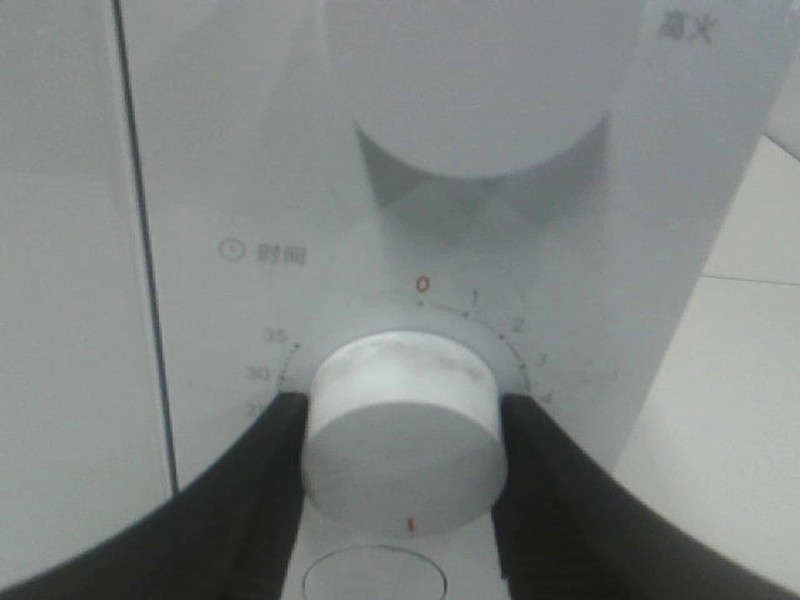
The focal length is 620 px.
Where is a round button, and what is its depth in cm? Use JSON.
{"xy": [375, 583], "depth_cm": 15.3}
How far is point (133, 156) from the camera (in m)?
0.093
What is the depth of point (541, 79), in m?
0.073
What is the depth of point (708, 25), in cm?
8.4
